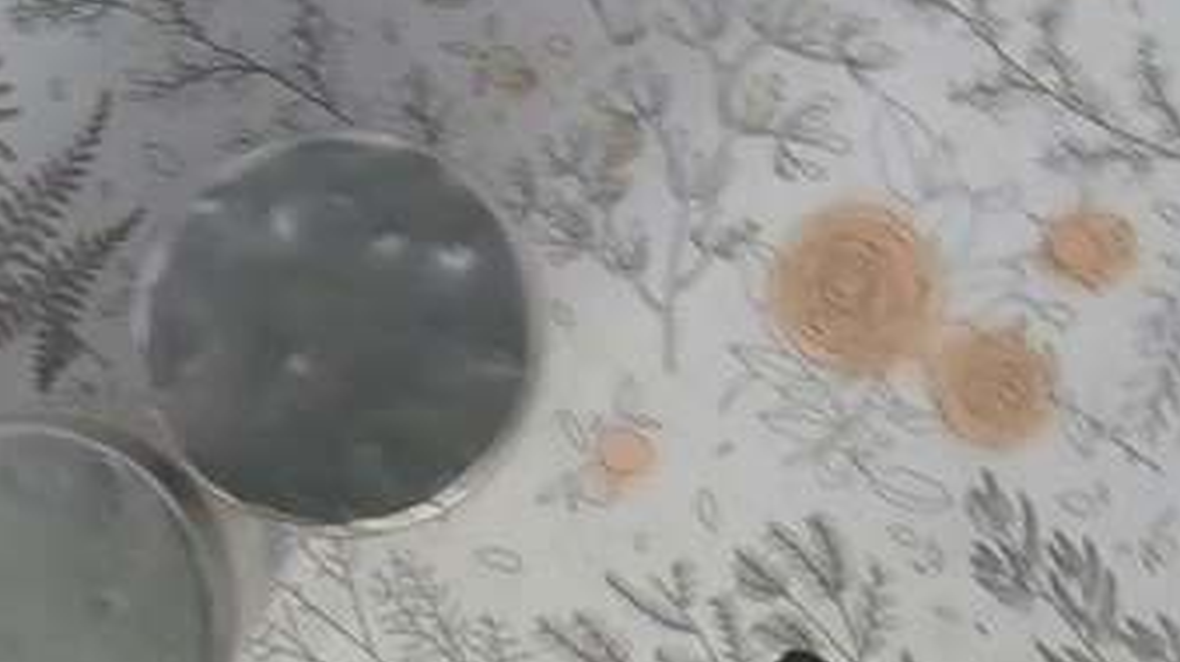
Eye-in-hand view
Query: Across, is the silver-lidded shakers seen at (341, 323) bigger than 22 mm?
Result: Yes.
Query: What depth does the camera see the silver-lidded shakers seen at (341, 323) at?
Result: 8.1 in.
